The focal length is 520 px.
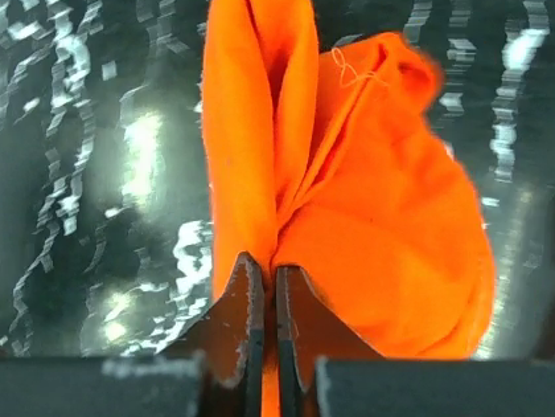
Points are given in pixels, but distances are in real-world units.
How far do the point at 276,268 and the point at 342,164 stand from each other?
0.173 ft

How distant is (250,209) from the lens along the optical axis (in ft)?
0.441

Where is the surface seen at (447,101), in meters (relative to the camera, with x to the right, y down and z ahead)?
(0.109, -0.069, 0.331)

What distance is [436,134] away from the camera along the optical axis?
1.100ft

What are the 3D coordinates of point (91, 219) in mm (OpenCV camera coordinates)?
(-130, 7, 361)

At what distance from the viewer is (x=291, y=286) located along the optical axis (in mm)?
115

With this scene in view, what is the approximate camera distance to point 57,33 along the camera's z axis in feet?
1.105

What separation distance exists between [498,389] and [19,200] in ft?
1.255

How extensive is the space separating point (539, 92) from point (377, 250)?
0.228 metres

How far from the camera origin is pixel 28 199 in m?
0.361

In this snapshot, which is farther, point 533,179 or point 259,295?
point 533,179

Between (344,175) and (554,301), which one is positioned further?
(554,301)

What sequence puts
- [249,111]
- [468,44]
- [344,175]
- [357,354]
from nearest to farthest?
[357,354] → [249,111] → [344,175] → [468,44]

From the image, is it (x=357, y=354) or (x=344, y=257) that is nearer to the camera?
(x=357, y=354)

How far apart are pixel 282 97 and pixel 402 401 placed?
0.124 metres

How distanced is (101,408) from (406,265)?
150 millimetres

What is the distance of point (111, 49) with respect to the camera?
337mm

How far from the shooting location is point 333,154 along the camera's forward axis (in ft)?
0.539

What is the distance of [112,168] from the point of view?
35.3 cm

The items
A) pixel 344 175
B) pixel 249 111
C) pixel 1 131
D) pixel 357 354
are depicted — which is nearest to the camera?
pixel 357 354

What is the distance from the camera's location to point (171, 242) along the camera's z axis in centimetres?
36.1

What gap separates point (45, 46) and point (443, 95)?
0.263 meters

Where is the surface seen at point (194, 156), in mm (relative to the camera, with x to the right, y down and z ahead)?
(-55, -35, 348)
